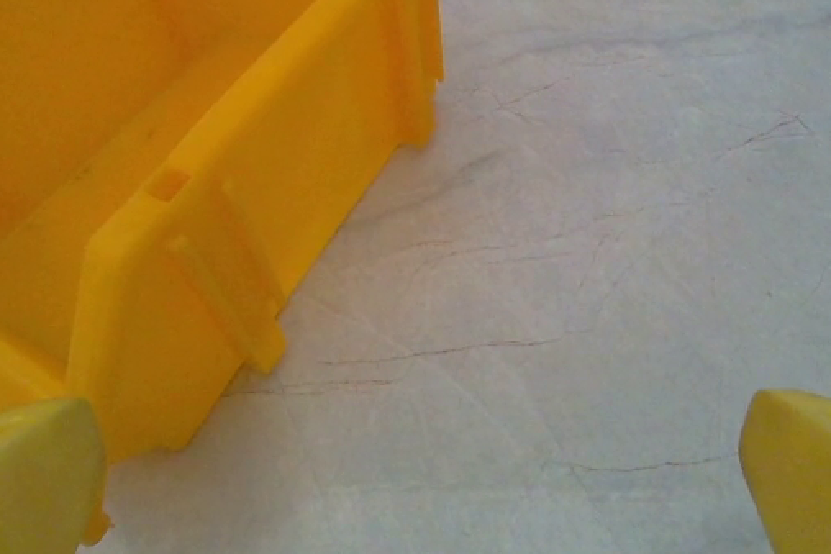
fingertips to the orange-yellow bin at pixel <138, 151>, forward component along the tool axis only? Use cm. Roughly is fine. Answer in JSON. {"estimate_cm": 14}
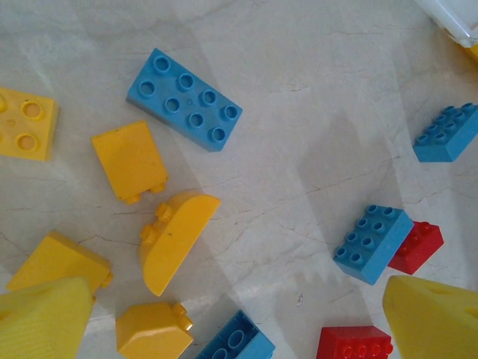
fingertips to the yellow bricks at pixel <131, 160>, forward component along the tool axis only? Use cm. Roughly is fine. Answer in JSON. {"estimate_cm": 9}
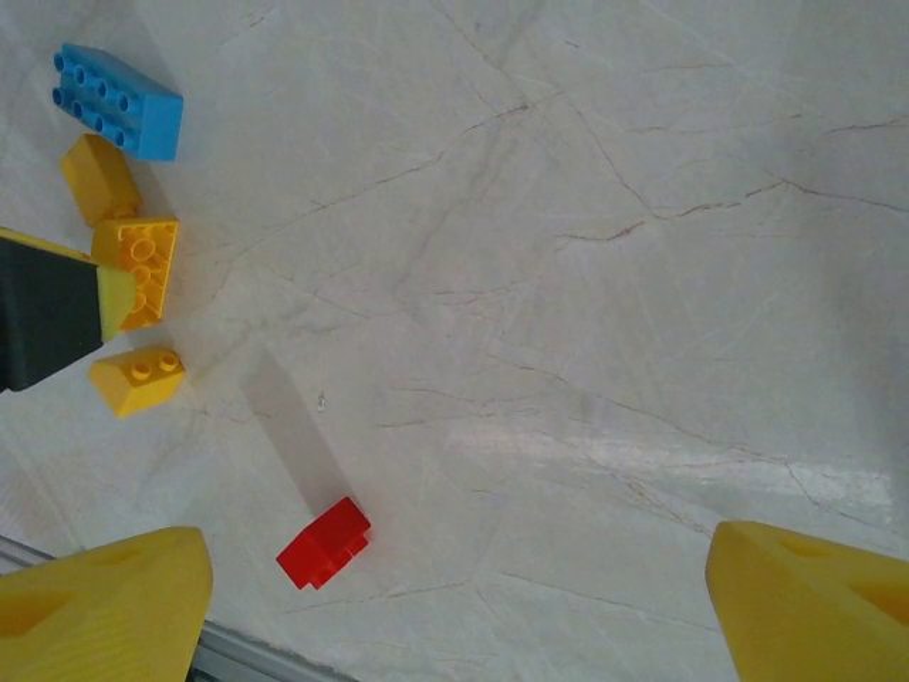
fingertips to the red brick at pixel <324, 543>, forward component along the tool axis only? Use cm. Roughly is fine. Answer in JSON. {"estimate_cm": 12}
